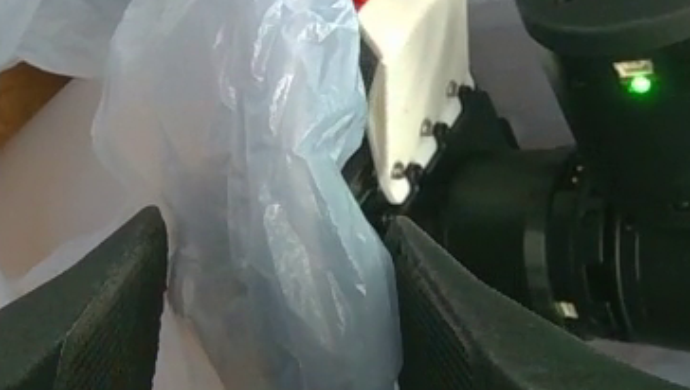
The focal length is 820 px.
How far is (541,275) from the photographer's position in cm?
23.8

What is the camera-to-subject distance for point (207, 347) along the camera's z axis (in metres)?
0.14

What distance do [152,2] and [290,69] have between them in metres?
0.03

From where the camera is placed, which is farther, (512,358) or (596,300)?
(596,300)

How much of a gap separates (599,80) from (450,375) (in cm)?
10.0

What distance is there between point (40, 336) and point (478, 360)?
4.6 cm

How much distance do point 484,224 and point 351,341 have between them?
0.13m

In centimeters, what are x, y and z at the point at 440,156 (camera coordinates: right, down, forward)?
(2.9, -1.2, 25.9)

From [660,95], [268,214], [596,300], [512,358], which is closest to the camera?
[512,358]

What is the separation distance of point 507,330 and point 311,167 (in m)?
0.04

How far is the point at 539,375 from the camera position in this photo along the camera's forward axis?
0.262ft

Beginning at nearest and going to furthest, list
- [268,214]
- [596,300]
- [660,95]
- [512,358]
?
[512,358] < [268,214] < [660,95] < [596,300]

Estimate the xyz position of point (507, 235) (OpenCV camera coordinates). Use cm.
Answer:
(4.6, 1.1, 24.3)

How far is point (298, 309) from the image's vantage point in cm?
12.0

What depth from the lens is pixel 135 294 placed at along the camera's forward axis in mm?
117

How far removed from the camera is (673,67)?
166mm

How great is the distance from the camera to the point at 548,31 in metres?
0.17

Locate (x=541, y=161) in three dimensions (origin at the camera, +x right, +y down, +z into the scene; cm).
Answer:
(5.8, -1.0, 25.0)

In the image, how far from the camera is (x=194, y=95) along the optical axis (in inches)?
5.03

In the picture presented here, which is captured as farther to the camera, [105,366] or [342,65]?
[342,65]

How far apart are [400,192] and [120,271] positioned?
0.14 meters

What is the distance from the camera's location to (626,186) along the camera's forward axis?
0.643 ft

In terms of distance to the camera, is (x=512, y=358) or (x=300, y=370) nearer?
(x=512, y=358)
